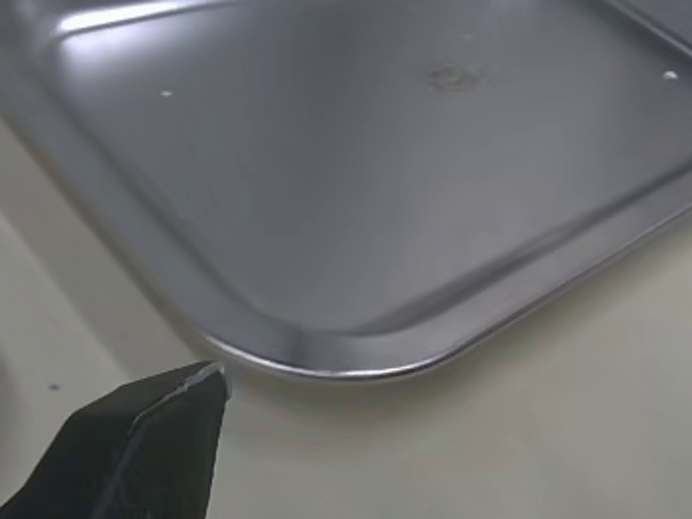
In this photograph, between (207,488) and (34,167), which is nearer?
(207,488)

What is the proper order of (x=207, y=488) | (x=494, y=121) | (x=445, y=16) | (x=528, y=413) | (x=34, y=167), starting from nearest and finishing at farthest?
(x=207, y=488)
(x=528, y=413)
(x=34, y=167)
(x=494, y=121)
(x=445, y=16)

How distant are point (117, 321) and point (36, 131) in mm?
51

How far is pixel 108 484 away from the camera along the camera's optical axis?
0.223 ft

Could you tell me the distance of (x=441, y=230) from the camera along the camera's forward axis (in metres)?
0.234

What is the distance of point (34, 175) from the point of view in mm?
225

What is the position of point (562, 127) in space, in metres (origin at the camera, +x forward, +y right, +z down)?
(0.286, 0.080, -0.049)

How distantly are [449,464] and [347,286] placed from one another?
0.057m

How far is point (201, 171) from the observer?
0.236 m

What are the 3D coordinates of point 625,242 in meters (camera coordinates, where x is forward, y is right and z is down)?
(0.204, 0.075, -0.005)

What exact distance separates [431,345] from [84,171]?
9.3cm

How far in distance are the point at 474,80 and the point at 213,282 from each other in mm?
166

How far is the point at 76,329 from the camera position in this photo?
18.9 cm

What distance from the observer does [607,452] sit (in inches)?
7.31

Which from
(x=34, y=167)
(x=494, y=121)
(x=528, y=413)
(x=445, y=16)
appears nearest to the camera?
(x=528, y=413)

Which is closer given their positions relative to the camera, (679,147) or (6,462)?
(6,462)

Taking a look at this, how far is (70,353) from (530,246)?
0.432 ft

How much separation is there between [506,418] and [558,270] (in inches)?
1.55

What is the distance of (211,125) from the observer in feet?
0.832

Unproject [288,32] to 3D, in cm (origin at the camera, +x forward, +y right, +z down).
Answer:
(30.3, -2.1, -8.5)

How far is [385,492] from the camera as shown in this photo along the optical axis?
0.170 metres

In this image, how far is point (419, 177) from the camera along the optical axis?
0.826ft

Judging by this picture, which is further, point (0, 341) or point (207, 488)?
point (0, 341)
